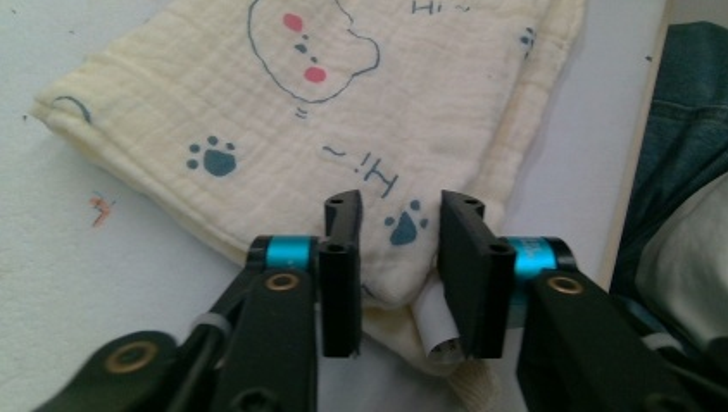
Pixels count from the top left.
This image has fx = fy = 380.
Query: What's the depth of the point at column 608, row 195 in this frame, in centimeters? Round it. Digits only.
Result: 13
Query: Need the closer of the point at column 387, row 357 and the point at column 608, row 104 to the camera.
Result: point at column 387, row 357
Query: How far from the point at column 608, row 195 is the point at column 665, row 235, in centimeters? Round it. Digits only.
Result: 13
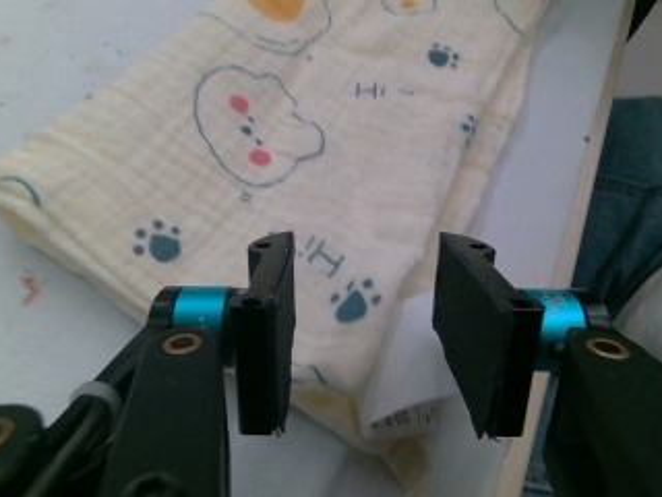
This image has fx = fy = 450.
Query: What's the depth of the point at column 483, row 104 in this frame, in centimeters? Round it. Digits only.
Result: 21
Query: Need the closer of the point at column 598, row 148 and the point at column 323, row 278 to the camera.
Result: point at column 323, row 278
Query: How far from the point at column 305, row 189 is the point at column 278, row 81, in centimeters? Round it. Digits only.
Result: 6
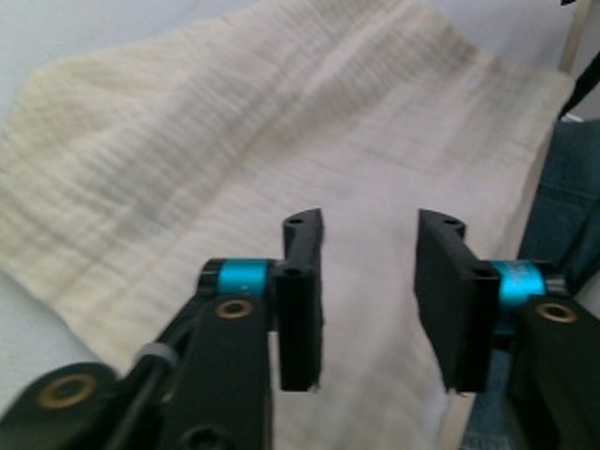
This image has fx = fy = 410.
Query: What's the depth of the point at column 173, row 201 in this frame, in centimeters? Round it. Digits only.
Result: 21
Query: Need the closer of the point at column 445, row 59 and the point at column 314, row 293 to the camera.
Result: point at column 314, row 293
Query: How far from the point at column 173, row 201 is the point at column 360, row 349, in centimeters? Round it. Digits only.
Result: 12
